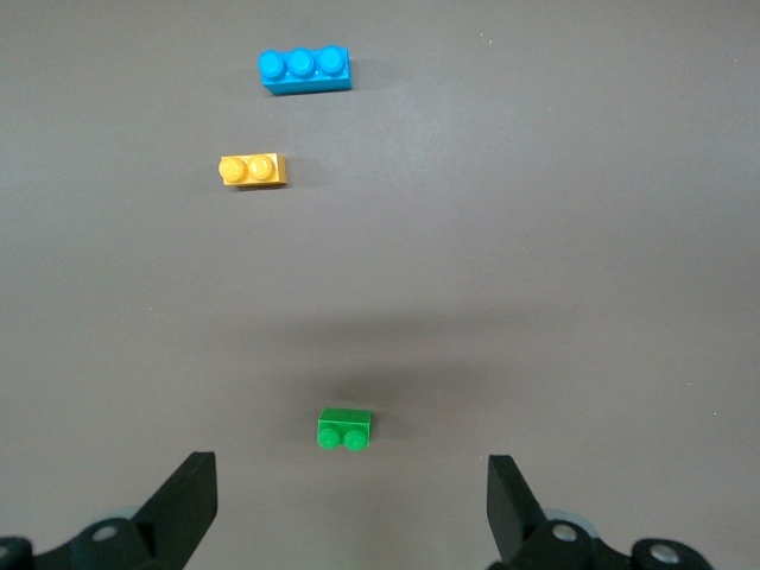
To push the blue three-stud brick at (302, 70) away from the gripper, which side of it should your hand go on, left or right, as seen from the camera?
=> Right.
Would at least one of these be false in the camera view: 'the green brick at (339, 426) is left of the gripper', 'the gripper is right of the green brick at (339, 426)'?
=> No.
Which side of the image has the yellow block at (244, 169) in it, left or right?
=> Left.
